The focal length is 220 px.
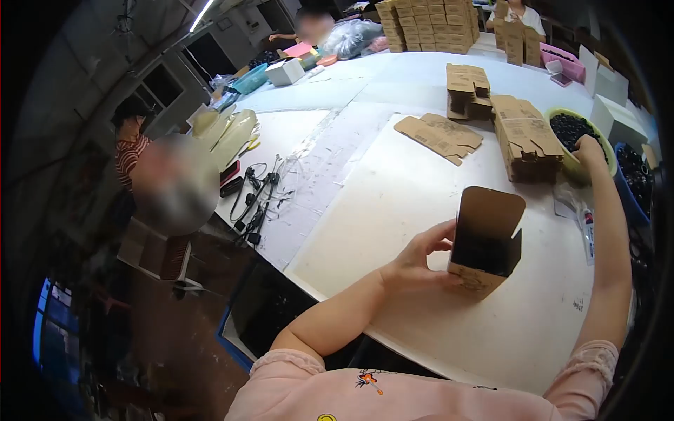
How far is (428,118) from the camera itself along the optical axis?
52.5 cm

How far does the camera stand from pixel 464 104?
447mm

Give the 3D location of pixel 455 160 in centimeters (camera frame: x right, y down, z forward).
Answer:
(26.3, -12.4, 42.2)

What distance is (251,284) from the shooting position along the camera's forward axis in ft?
3.264

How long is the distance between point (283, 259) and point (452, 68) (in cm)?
73.3

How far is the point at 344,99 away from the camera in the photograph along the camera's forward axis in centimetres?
77.6

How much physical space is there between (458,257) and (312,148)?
563 millimetres

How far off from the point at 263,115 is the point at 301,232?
2.783 ft

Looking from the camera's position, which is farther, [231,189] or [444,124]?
[231,189]

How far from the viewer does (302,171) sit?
60.4cm

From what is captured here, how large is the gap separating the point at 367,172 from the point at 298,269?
27.1 cm

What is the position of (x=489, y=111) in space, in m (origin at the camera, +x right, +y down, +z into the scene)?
(0.401, -0.278, 0.417)

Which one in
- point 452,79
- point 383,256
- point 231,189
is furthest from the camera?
point 231,189

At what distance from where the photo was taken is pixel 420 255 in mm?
258

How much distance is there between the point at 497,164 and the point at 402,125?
0.284m

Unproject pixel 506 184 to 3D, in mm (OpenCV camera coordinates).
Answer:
(351, -67, 345)

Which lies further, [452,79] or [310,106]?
[310,106]

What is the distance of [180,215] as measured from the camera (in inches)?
53.04

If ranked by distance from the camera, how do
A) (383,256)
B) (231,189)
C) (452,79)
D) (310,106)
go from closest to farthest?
1. (383,256)
2. (452,79)
3. (231,189)
4. (310,106)

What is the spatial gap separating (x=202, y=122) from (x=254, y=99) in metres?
0.629

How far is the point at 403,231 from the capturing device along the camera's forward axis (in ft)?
1.285

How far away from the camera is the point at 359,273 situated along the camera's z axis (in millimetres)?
380

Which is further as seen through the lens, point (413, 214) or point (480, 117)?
point (480, 117)
